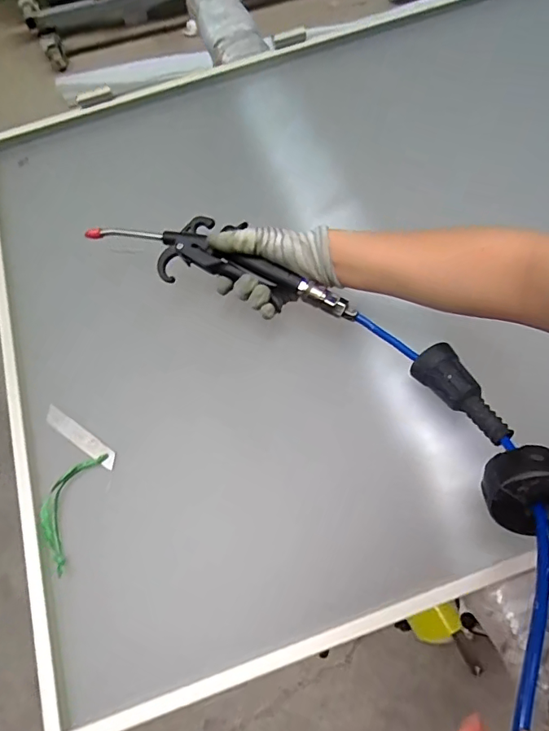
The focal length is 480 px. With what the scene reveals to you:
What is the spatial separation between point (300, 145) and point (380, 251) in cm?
28.2

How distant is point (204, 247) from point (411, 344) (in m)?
0.261

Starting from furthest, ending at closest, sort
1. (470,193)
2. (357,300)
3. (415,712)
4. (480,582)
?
1. (415,712)
2. (470,193)
3. (357,300)
4. (480,582)

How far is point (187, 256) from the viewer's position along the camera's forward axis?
526 mm

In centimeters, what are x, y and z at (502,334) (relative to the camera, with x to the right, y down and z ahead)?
(23.9, -3.3, 50.4)

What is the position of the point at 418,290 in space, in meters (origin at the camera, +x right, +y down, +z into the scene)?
(0.135, -0.071, 0.452)

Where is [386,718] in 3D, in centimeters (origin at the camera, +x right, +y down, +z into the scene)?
(25.5, 80.4, 109.7)

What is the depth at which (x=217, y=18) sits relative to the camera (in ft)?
2.697

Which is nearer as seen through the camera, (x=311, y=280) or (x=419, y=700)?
(x=311, y=280)

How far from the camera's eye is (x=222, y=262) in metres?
0.519

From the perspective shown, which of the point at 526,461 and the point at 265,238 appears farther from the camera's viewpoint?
the point at 265,238

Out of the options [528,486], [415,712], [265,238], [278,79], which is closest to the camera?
[528,486]

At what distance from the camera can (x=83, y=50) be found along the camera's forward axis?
2.327 m

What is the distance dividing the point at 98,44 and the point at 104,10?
22.0 cm

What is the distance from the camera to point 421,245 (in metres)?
0.434

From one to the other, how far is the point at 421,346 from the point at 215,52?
24.52 inches

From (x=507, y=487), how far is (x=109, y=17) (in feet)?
8.662

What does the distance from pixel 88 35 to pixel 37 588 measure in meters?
2.610

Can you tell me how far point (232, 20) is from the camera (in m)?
0.820

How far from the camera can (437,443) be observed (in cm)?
49.6

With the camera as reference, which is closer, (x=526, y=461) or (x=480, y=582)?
(x=526, y=461)

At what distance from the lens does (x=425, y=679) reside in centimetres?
112.3

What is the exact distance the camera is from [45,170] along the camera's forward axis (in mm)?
721
